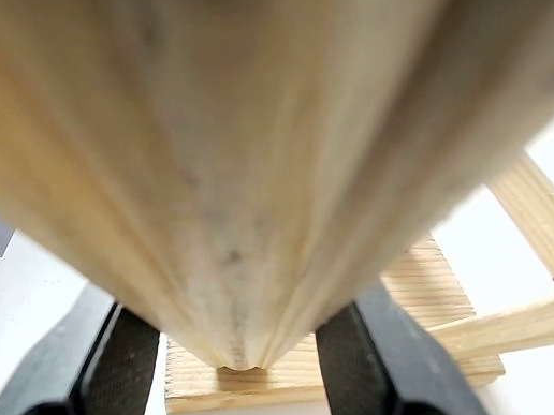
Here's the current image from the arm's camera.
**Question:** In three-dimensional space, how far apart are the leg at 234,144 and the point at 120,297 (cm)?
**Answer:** My estimate is 4.3 cm.

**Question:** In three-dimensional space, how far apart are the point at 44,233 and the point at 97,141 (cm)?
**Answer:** My estimate is 1.9 cm.

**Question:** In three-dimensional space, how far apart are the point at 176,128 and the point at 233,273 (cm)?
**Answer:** My estimate is 2.9 cm.

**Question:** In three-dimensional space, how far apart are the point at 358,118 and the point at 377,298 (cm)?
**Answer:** My estimate is 4.4 cm.

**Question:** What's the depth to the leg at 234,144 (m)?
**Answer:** It's about 0.039 m away.

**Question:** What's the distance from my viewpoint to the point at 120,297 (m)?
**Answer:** It's 0.062 m away.

